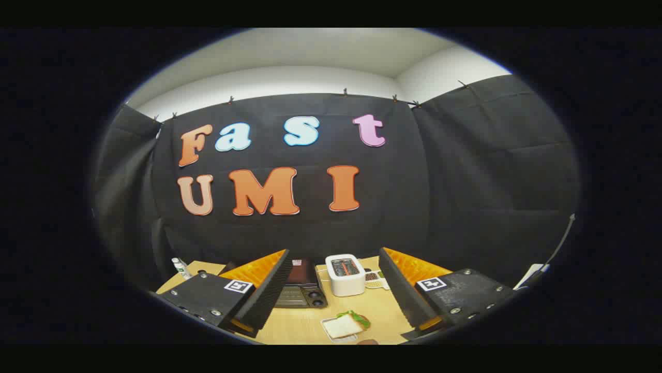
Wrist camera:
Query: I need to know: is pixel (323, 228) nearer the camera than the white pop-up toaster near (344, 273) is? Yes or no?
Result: No.
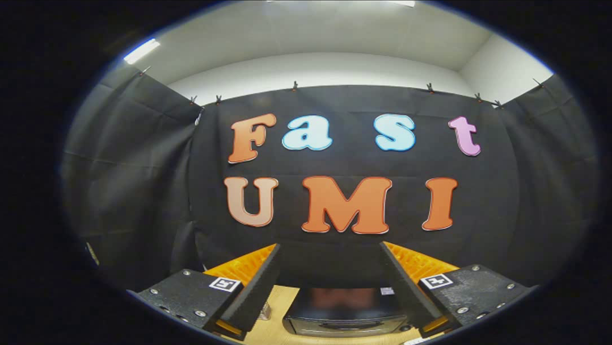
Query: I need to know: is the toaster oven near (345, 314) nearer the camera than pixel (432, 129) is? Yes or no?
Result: Yes.
